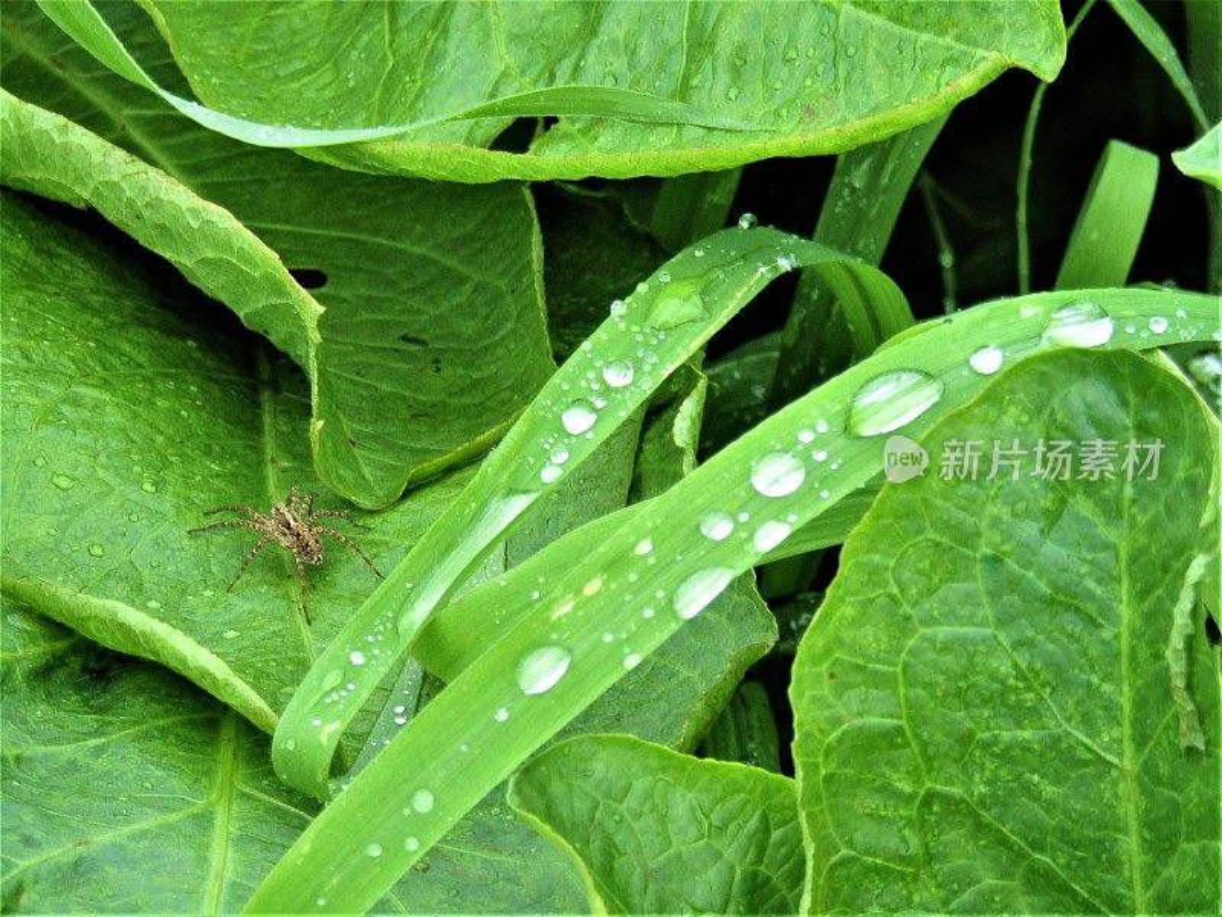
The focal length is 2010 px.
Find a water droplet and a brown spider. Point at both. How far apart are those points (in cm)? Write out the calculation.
Water droplet: at (892, 401), depth: about 17.4 cm
Brown spider: at (289, 534), depth: about 19.4 cm
Difference across the image: about 5.7 cm
Depth difference = 19.4 - 17.4 = 2.0 cm
Total distance = sqrt(difference across the image^2 + depth difference^2) = sqrt(5.7^2 + 2.0^2) = 6.0 cm
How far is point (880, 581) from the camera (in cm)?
16.2
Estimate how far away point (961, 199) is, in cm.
27.4
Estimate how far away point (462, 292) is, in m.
0.214
